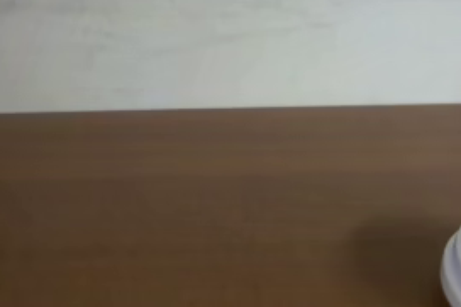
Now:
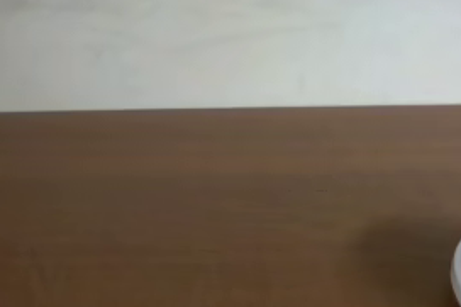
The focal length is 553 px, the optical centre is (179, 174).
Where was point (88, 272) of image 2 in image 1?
[80, 273]
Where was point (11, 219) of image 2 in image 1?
[2, 221]
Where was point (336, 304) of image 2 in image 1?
[327, 303]
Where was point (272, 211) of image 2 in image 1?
[263, 211]
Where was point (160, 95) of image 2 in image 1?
[152, 96]
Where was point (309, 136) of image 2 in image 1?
[301, 136]
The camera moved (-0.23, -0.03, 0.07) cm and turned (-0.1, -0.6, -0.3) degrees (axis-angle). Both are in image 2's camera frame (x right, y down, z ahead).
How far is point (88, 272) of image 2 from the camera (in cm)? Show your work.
Same point in image 1: (80, 273)
Lens distortion: small
With the camera's turn undone = (80, 273) rotated by (0.1, 0.6, 0.3) degrees = (85, 271)
Parallax in x = 85 − 88 = -3 px, too small to triangulate
Depth ≈ 38.0 cm
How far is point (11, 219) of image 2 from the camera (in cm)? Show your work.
Same point in image 1: (2, 221)
Lens distortion: small
With the camera's turn undone = (2, 221) rotated by (0.1, 0.6, 0.3) degrees = (8, 219)
Parallax in x = 8 − 11 = -3 px, too small to triangulate
Depth ≈ 43.6 cm
